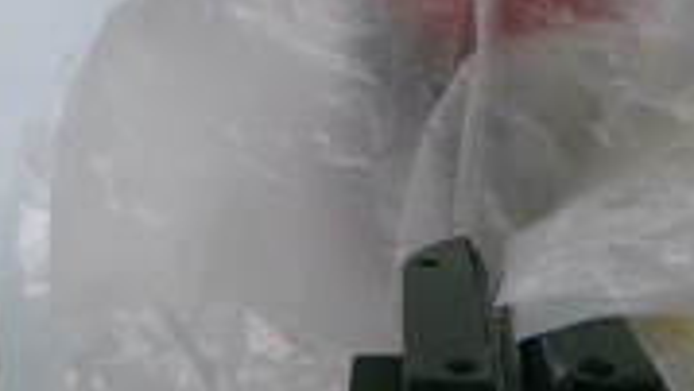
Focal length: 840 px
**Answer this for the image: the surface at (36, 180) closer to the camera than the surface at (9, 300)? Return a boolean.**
False

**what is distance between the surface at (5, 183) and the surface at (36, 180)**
Roughly 0.007 m

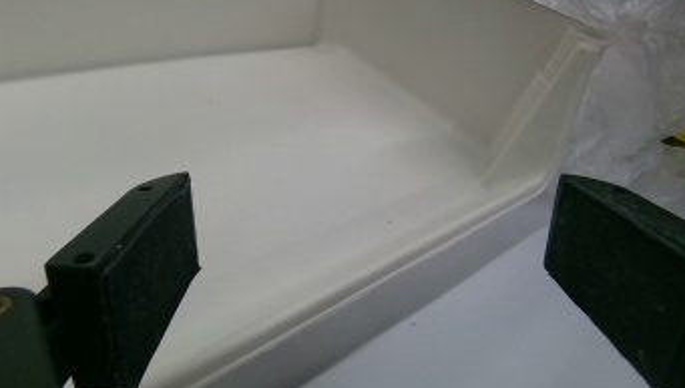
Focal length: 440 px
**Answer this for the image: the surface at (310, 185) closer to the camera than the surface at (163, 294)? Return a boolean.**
False

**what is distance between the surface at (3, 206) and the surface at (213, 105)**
Roughly 0.108 m

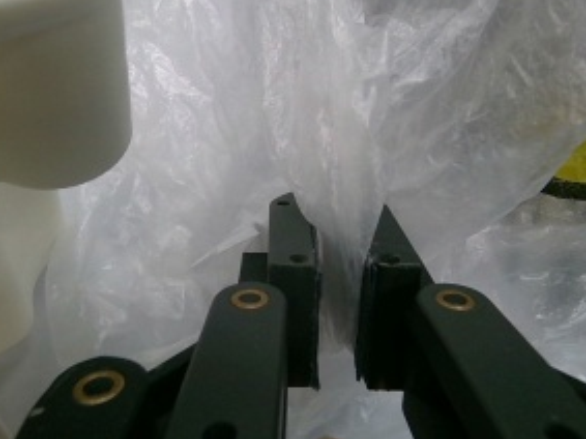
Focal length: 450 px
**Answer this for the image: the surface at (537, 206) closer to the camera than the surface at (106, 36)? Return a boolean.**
False

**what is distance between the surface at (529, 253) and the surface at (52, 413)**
Roughly 0.103 m

